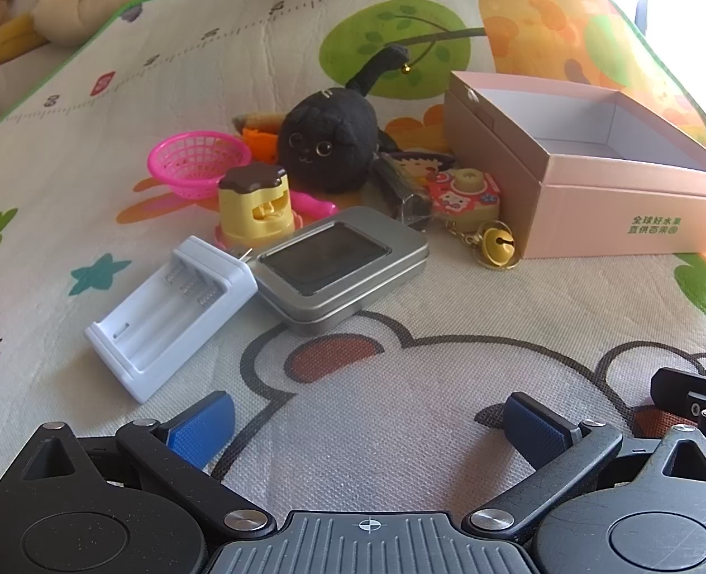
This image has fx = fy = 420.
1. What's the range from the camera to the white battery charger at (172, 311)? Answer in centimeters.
18.3 cm
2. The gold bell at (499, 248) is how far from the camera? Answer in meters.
0.220 m
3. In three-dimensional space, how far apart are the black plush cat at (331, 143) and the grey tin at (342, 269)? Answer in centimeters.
11.4 cm
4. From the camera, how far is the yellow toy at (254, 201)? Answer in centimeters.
22.3 cm
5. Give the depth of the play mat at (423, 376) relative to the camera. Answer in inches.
6.7 in
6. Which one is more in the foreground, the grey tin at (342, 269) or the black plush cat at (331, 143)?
the grey tin
